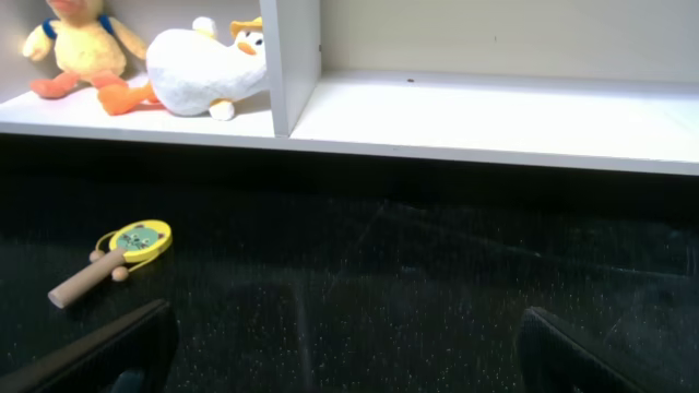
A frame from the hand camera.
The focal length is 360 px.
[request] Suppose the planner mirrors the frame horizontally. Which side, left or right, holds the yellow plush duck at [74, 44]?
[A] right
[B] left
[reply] [A]
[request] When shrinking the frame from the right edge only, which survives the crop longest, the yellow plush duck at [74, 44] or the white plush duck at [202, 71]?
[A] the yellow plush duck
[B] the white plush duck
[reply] [A]
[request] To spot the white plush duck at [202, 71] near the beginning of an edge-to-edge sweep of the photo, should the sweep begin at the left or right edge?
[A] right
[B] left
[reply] [B]
